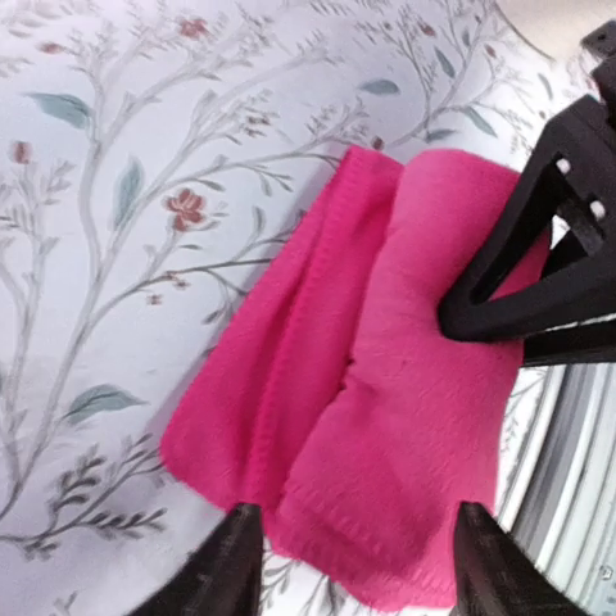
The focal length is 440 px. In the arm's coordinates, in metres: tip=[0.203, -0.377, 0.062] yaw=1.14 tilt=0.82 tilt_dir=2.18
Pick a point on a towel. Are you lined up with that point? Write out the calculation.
Towel: at (334, 413)
Going straight down, the gripper lands at: (328, 508)
Offset right in the picture ≈ 0.007 m
Offset up in the picture ≈ 0.026 m
Picture right, in the arm's axes = (cos(yaw), sin(yaw)) = (cos(1.14), sin(1.14)) = (0.418, 0.909)
Picture up, in the arm's axes = (-sin(yaw), cos(yaw)) = (-0.909, 0.418)
Move = offset right × picture right + offset up × picture up = 0.007 × (0.418, 0.909) + 0.026 × (-0.909, 0.418) = (-0.021, 0.017) m
Goal = tip + move = (0.203, -0.377) + (-0.021, 0.017) = (0.182, -0.360) m
Length of the move = √((-0.021)² + 0.017²) = 0.027 m
Lined up (within 0.02 m)? 0.027 ≥ 0.02, so no
